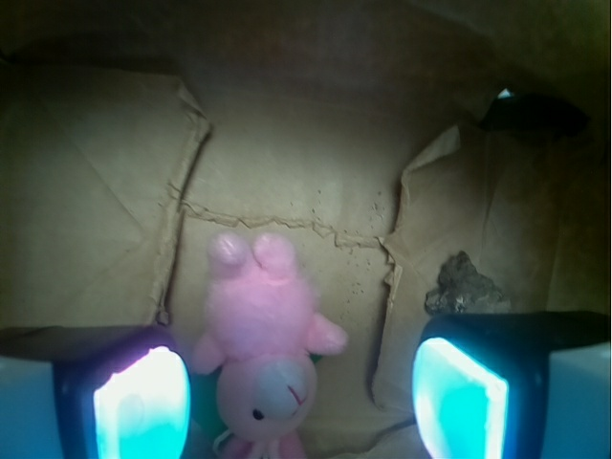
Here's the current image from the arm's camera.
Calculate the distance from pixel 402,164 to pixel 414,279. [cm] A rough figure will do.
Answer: 6
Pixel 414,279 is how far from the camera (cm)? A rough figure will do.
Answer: 15
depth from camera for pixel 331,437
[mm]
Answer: 141
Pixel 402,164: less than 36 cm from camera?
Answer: Yes.
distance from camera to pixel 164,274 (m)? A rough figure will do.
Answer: 0.14
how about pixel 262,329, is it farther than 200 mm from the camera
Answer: No.
